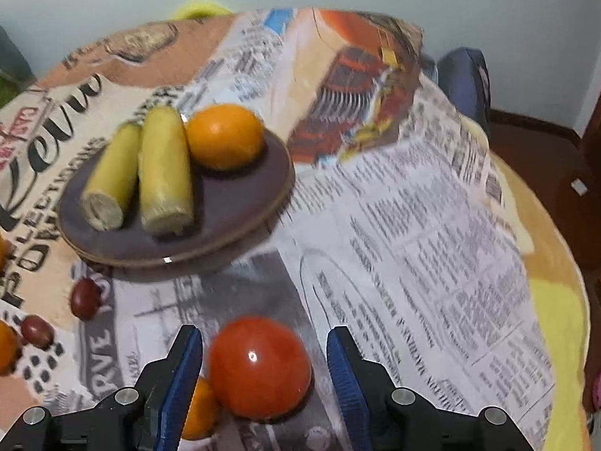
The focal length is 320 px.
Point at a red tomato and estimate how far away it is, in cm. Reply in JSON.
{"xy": [261, 368], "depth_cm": 12.7}
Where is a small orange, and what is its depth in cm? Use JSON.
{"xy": [199, 410], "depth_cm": 13.3}
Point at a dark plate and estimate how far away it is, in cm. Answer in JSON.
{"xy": [272, 183], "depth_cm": 22.9}
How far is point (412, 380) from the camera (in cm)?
14.8
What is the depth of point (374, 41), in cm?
36.9
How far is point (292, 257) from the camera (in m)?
0.203
